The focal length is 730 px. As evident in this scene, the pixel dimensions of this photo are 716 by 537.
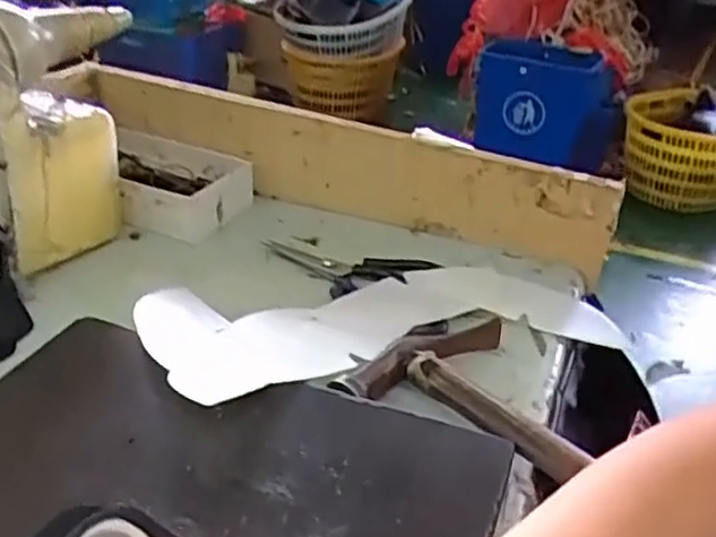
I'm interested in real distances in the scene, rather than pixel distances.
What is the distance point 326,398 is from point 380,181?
300 mm

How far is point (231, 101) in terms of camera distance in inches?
27.85

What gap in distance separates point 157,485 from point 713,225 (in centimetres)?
270.3

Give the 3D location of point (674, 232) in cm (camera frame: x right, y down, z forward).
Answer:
(107.4, -12.3, 247.3)

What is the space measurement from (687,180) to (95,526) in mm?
2672

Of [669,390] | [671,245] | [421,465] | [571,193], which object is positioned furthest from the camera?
[671,245]

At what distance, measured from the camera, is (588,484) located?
0.974 feet

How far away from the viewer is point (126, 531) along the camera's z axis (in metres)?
0.298

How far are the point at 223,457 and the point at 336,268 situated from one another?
0.246 meters

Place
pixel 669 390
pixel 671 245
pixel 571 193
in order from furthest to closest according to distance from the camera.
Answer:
1. pixel 671 245
2. pixel 669 390
3. pixel 571 193

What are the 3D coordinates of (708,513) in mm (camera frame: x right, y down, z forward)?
(134, 94, 278)

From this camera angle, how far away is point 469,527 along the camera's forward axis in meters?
0.362

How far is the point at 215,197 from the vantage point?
65.6cm

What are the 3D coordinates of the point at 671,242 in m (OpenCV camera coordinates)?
(1.033, -0.086, 2.404)

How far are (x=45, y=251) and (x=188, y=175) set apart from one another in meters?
0.196

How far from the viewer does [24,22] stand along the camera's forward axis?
55.6 cm

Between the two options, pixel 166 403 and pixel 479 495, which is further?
pixel 166 403

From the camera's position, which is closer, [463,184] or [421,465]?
[421,465]

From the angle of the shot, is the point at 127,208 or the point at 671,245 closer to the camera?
the point at 127,208

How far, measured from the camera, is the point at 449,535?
358 mm

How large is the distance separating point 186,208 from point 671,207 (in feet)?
7.775

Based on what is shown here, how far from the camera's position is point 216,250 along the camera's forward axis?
65.7cm

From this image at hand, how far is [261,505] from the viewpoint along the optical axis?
1.195ft
